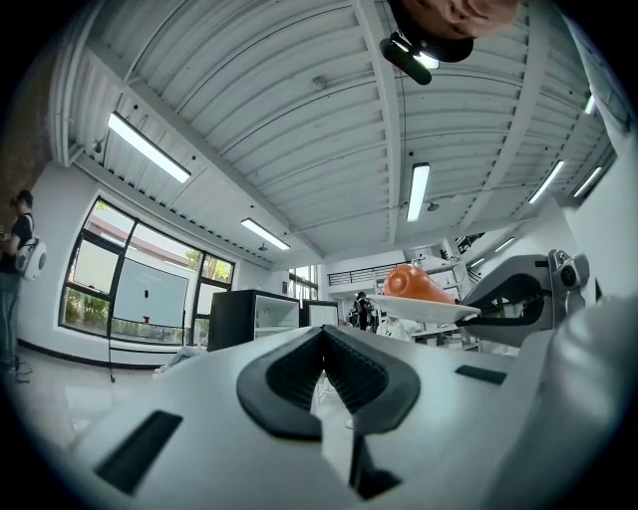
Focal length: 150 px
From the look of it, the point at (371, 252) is 12 ft from the camera.
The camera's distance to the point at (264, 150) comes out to 5 ft.
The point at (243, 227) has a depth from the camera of 10 ft.
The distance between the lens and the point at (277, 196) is 7 ft.
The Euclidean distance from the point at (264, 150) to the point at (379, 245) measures 11 ft.
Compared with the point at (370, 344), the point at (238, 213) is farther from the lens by 8 ft.
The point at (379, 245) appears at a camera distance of 12 ft.
